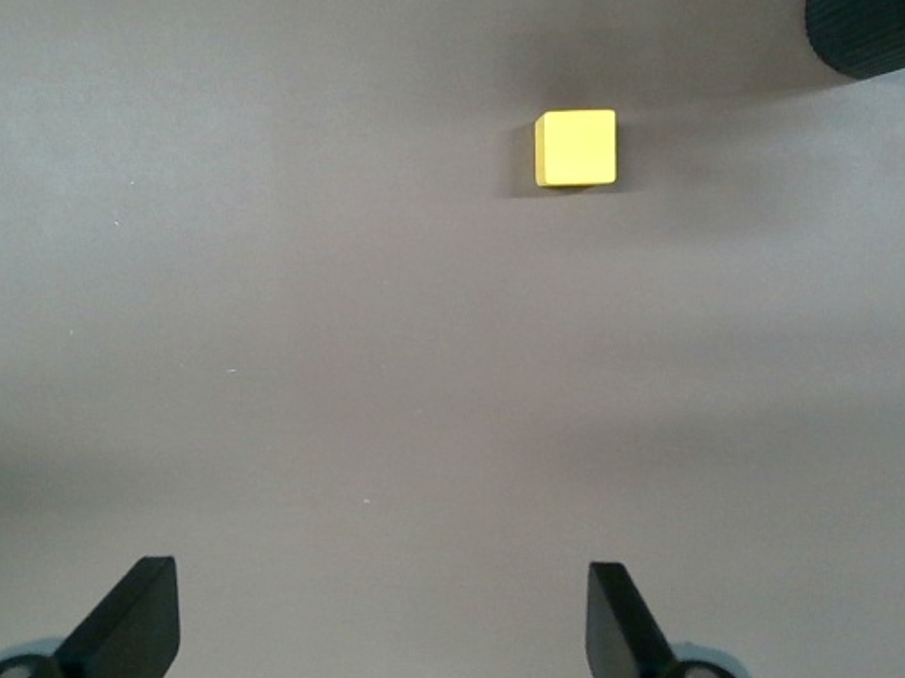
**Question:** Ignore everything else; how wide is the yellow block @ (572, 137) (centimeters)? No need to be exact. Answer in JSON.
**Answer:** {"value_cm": 5}

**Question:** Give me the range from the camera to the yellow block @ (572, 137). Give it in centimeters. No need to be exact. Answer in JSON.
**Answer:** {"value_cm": 48}

